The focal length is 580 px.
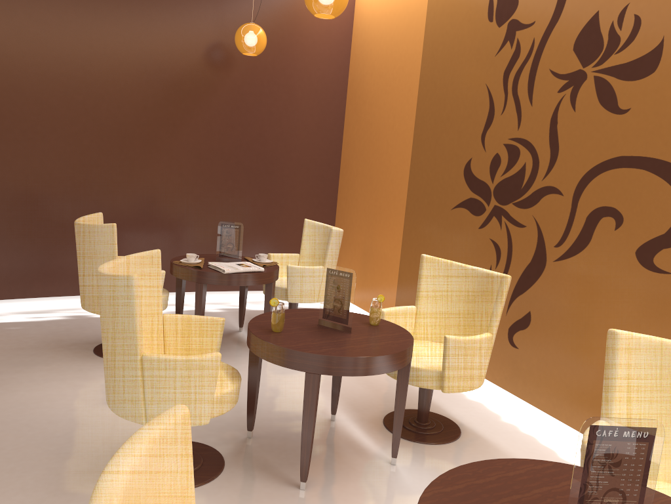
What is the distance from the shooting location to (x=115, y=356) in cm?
250

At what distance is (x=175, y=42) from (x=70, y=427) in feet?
12.7

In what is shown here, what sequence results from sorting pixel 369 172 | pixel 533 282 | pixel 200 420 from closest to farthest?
pixel 200 420 < pixel 533 282 < pixel 369 172

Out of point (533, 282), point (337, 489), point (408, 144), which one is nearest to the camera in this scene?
point (337, 489)

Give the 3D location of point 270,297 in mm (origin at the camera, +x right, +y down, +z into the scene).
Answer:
(-520, 363, 4633)

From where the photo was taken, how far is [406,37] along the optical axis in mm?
5390

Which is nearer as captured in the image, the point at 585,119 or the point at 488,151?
the point at 585,119

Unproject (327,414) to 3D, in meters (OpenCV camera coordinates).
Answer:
(-0.05, 1.01, 3.63)

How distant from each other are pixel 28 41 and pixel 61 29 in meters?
0.30

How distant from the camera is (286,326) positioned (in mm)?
3048

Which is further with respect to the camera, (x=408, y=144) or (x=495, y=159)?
(x=408, y=144)

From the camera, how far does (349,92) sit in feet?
21.3

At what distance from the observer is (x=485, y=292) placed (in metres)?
3.58

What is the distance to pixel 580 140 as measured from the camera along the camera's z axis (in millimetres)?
3512

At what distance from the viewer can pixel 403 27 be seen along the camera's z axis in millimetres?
5439

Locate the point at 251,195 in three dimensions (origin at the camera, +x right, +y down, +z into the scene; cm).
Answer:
(-91, -60, 626)

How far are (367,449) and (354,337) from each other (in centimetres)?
71

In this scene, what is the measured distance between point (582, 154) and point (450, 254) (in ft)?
4.75

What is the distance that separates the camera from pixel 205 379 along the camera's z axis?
2509mm

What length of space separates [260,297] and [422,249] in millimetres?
2295

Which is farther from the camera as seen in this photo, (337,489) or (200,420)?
(337,489)

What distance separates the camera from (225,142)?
604 cm

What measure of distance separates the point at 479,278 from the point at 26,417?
2757 millimetres
